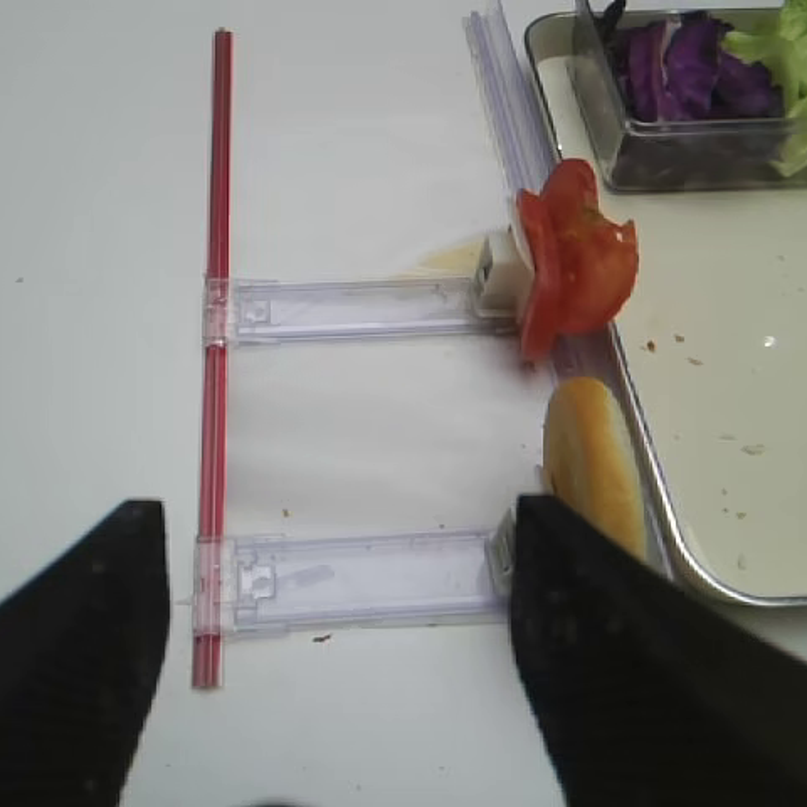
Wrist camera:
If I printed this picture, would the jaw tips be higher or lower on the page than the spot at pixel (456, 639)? higher
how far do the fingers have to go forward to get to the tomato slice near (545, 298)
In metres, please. 0.233 m
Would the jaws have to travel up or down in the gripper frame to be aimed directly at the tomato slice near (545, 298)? down
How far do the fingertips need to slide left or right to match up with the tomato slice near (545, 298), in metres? right: 0.090 m
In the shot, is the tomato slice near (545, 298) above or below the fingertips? above
